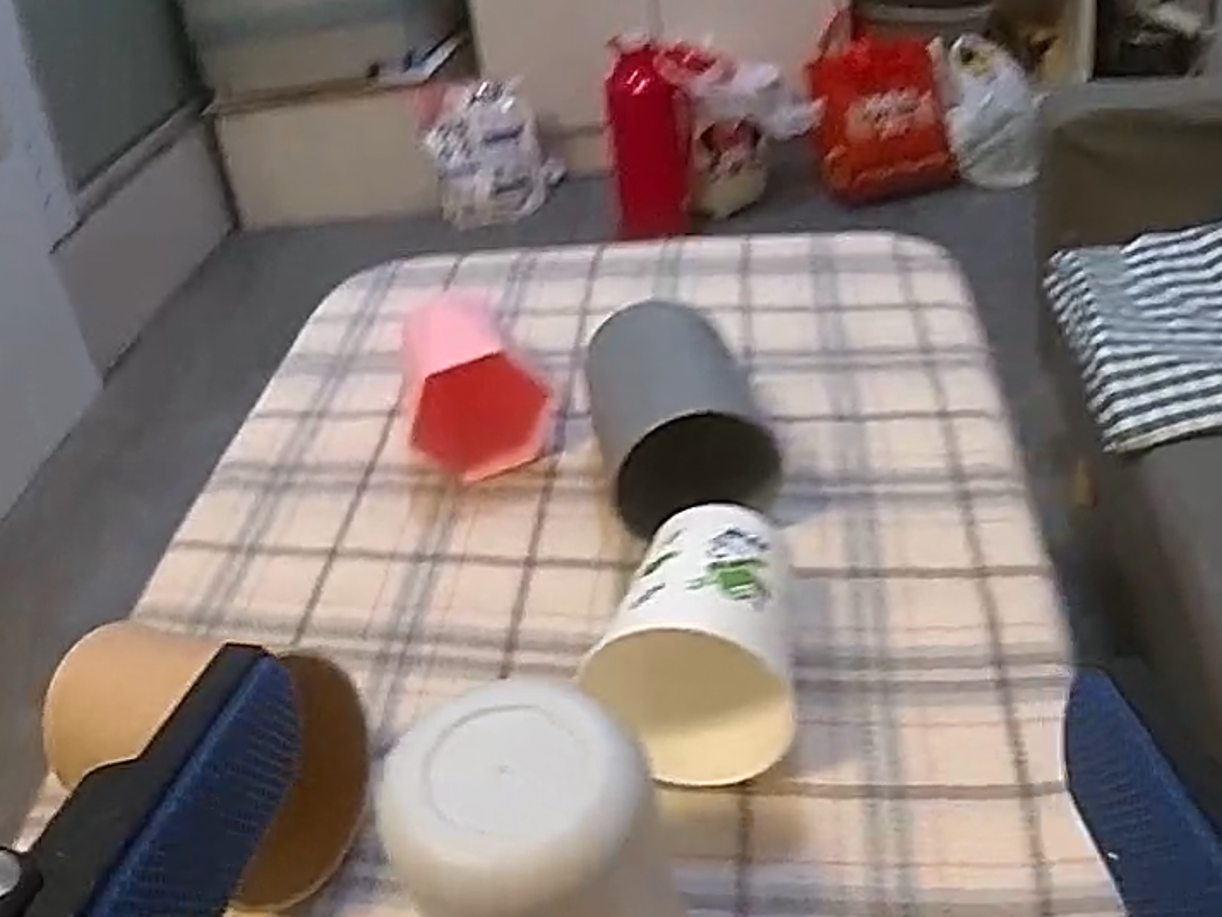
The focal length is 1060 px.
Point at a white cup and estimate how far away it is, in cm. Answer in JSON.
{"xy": [689, 669], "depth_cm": 32.5}
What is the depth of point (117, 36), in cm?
170.5
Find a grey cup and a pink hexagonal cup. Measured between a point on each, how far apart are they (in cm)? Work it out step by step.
Grey cup: pixel (643, 352), depth ~ 45.2 cm
Pink hexagonal cup: pixel (480, 413), depth ~ 48.3 cm
Offset in the image plane ~ 8.2 cm
Depth offset = 48.3 - 45.2 = 3.1 cm
Distance = sqrt(offset in the image plane**2 + depth offset**2) = sqrt(8.2**2 + 3.1**2) = 8.8 cm
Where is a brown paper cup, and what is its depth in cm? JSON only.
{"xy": [119, 684], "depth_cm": 29.5}
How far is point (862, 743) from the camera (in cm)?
35.1
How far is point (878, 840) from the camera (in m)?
0.32
